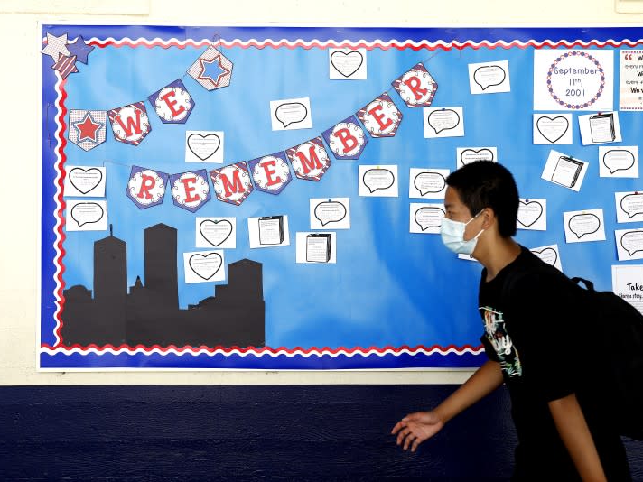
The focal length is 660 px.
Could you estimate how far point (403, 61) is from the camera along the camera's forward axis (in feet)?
10.4

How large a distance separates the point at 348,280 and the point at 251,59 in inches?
45.2

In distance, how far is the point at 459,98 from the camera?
3.17 meters

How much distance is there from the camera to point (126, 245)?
10.3 feet

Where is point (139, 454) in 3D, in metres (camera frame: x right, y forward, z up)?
(-0.86, 3.16, -1.02)

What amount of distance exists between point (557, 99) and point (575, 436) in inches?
74.4

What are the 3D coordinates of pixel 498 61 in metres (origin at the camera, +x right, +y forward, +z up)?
(0.85, 3.17, 0.86)

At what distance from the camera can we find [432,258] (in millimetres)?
3161

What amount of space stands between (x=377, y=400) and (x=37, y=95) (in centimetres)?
217

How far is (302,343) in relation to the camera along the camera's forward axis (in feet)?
10.4

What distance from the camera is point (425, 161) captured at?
317 centimetres

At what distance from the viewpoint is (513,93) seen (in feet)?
10.4

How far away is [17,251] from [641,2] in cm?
321

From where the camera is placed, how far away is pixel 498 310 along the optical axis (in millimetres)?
1998

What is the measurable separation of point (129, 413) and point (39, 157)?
1.29 metres

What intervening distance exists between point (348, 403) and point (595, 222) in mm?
1469

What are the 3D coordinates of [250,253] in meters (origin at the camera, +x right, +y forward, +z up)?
(-0.34, 3.16, -0.06)

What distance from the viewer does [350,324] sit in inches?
125
